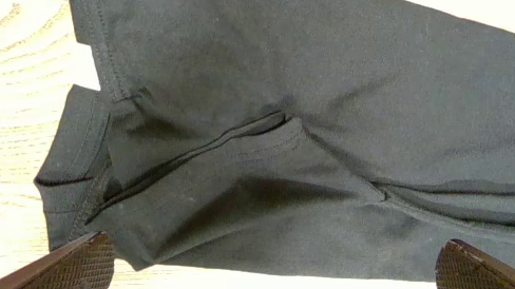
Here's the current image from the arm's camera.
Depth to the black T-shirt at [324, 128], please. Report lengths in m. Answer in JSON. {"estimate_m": 0.246}
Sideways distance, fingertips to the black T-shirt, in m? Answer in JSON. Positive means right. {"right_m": 0.034}
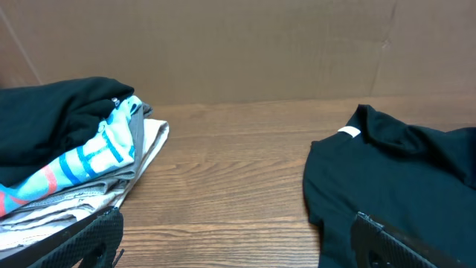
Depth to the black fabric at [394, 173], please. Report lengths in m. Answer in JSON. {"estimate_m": 0.359}
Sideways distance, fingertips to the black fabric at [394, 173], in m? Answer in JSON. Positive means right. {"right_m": 0.233}
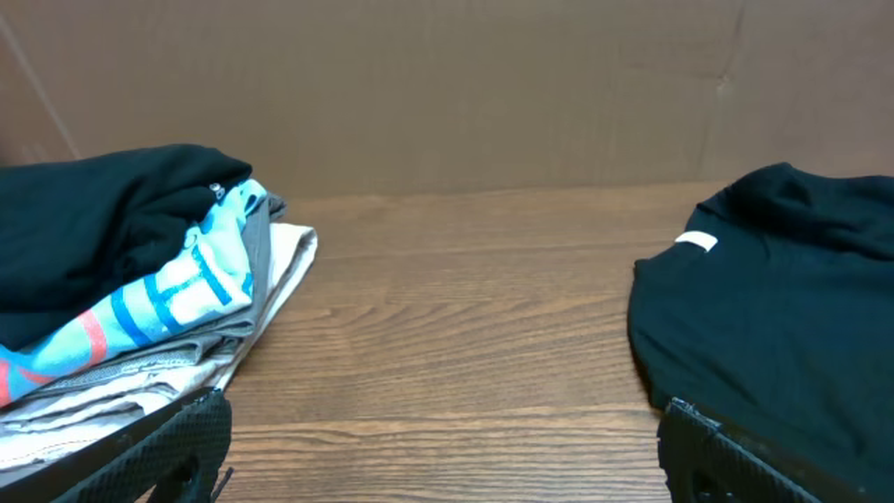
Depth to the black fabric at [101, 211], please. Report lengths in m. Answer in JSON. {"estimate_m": 0.317}
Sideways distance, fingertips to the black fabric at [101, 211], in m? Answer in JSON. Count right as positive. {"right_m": -0.246}
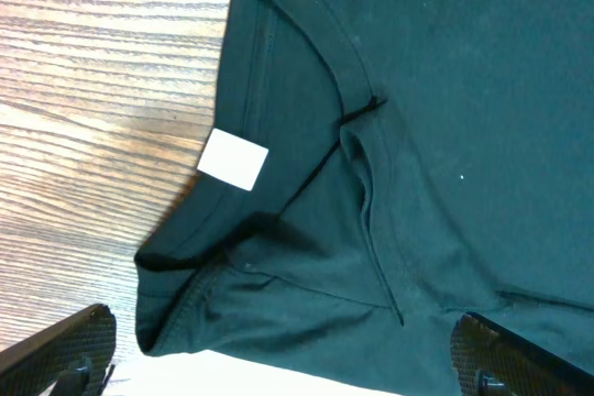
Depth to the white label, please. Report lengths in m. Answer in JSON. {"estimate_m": 0.217}
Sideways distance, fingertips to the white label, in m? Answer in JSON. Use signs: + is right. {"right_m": -0.032}
